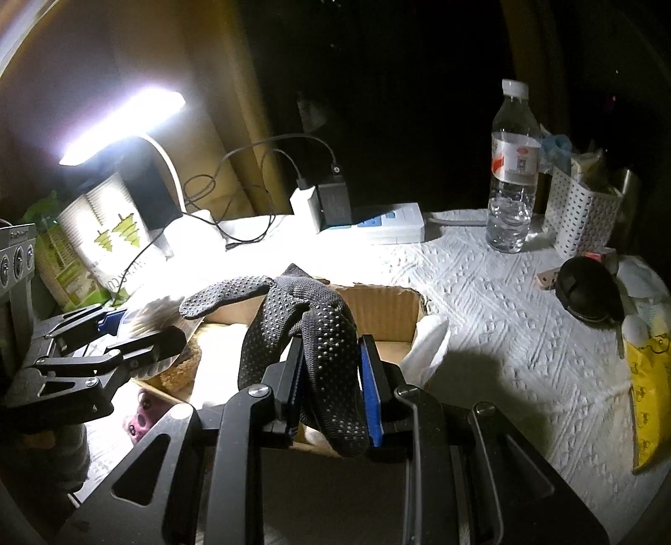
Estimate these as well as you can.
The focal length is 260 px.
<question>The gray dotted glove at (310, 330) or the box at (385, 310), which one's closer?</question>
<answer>Pretty sure it's the gray dotted glove.</answer>
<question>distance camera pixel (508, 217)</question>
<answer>I'd estimate 26.6 centimeters.</answer>
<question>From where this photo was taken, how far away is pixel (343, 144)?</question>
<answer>Pixel (343, 144) sits about 51.0 centimeters away.</answer>
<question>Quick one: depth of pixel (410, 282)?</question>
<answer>I'd say 29.3 centimeters.</answer>
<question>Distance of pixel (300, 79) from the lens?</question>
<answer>The camera is 41.7 centimeters from pixel (300, 79).</answer>
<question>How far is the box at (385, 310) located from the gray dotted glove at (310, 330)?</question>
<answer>My estimate is 11.4 centimeters.</answer>
